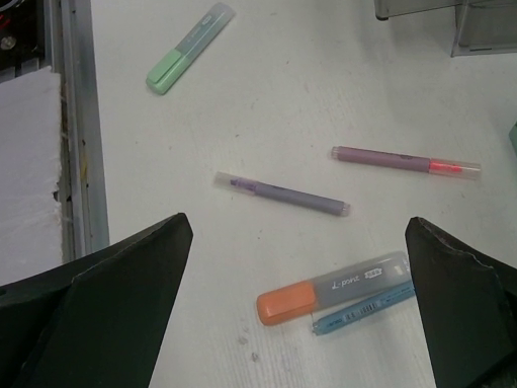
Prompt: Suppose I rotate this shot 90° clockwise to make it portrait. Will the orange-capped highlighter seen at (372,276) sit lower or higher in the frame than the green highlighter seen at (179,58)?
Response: lower

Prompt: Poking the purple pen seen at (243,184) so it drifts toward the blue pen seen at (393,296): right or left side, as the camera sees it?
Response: left

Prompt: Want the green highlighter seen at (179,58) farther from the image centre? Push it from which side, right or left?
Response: right

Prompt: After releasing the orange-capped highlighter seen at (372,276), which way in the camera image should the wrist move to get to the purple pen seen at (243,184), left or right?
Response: left

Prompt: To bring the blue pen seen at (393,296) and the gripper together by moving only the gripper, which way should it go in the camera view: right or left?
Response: right

